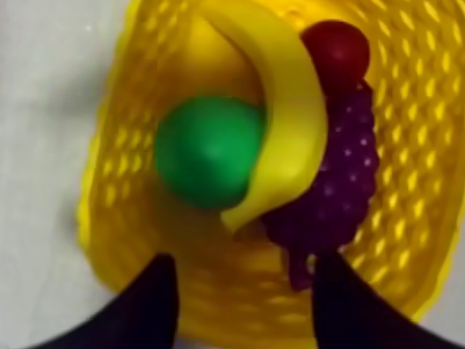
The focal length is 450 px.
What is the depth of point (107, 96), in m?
0.166
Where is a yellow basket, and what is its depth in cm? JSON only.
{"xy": [445, 122], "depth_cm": 23.6}
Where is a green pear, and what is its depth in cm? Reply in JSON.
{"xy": [202, 154], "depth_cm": 22.2}
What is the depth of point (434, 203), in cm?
23.2
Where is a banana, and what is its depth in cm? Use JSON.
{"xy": [281, 99], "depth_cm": 22.6}
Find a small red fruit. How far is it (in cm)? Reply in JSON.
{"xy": [336, 51], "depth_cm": 25.2}
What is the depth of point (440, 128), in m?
0.240
